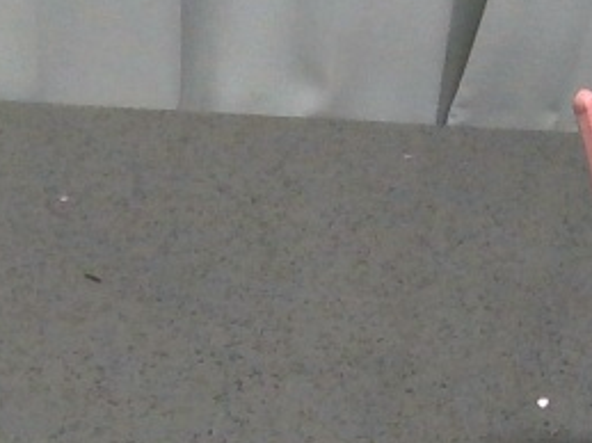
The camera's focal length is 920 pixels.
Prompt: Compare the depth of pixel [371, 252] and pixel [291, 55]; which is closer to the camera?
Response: pixel [371, 252]

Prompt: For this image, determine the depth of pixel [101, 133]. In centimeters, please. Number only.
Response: 62.2

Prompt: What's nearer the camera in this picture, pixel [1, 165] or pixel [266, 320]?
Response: pixel [266, 320]

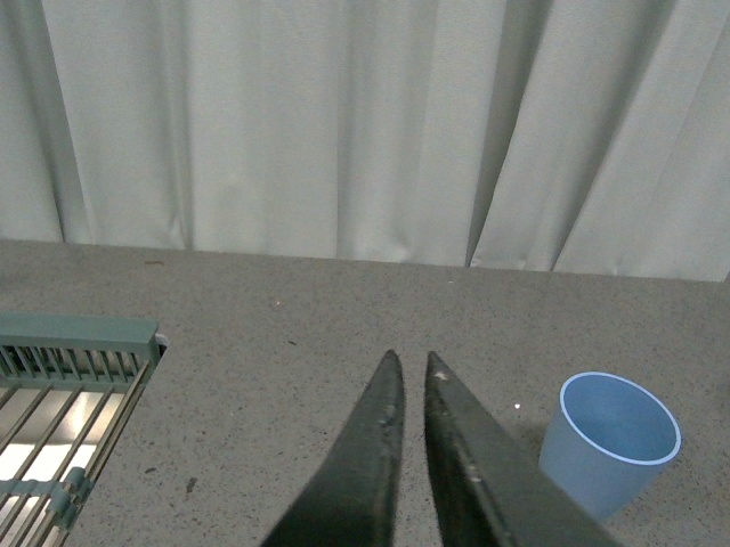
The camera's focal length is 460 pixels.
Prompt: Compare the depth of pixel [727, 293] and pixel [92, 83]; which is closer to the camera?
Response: pixel [92, 83]

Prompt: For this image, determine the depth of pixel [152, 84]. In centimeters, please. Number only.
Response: 54.6

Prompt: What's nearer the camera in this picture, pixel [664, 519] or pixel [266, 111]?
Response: pixel [664, 519]

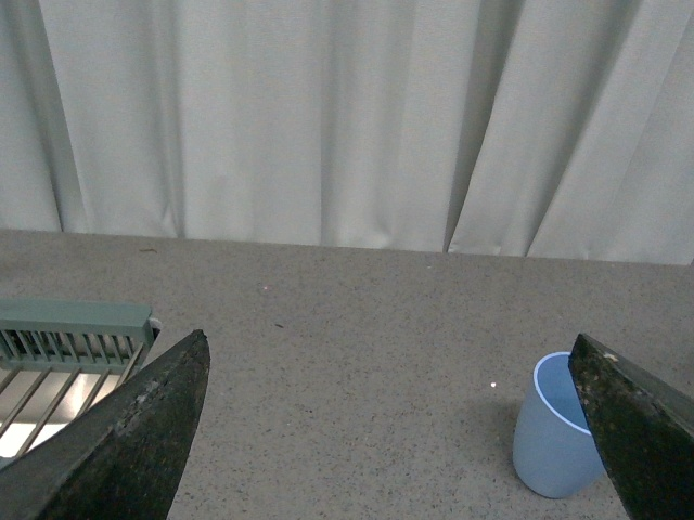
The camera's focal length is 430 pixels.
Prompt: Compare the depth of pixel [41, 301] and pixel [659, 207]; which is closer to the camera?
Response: pixel [41, 301]

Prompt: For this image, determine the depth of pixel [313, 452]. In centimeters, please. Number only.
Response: 37.6

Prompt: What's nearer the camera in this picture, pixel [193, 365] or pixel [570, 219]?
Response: pixel [193, 365]

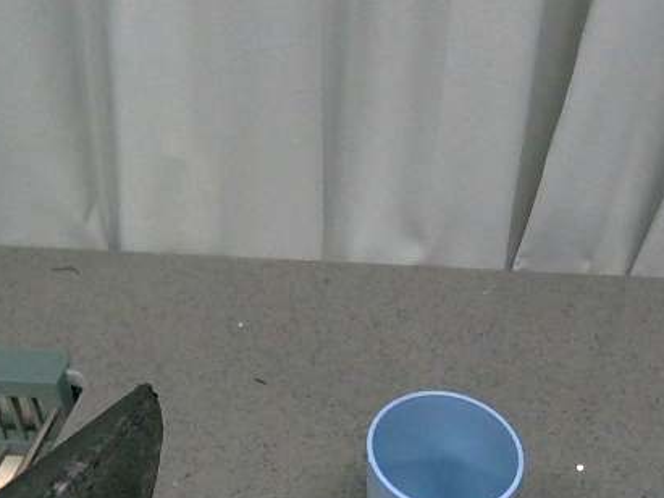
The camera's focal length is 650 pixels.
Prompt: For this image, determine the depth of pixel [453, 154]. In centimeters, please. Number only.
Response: 59.5

